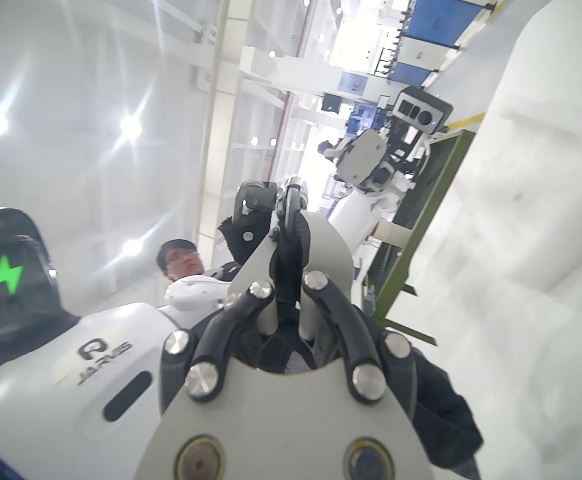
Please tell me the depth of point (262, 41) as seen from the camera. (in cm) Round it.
around 384 cm
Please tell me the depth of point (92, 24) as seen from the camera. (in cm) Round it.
around 193 cm
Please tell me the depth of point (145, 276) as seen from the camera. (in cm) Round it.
around 393 cm
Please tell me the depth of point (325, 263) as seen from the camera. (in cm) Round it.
around 10 cm
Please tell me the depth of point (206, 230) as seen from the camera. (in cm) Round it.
around 438 cm
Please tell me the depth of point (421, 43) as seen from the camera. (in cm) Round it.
around 340 cm
